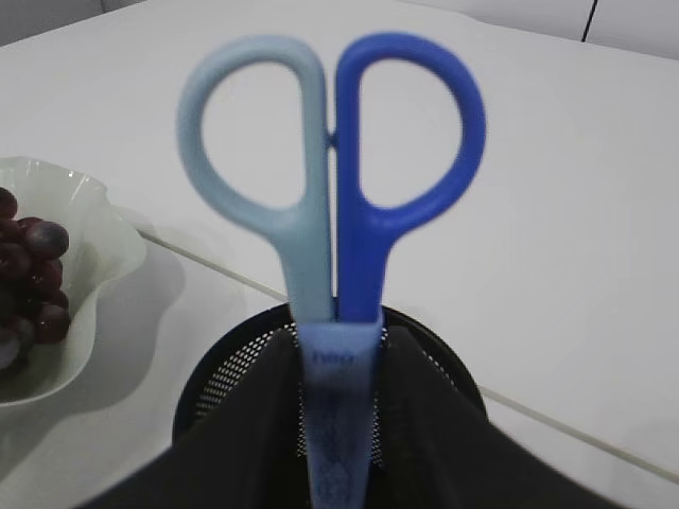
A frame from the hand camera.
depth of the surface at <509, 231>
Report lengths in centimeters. 36.6 centimeters
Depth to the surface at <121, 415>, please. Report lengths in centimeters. 24.8 centimeters
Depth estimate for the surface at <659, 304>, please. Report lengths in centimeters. 31.5 centimeters
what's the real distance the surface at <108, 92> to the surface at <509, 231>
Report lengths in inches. 16.0 inches
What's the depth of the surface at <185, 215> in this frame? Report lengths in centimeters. 36.9 centimeters
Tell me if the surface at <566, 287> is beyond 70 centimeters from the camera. No
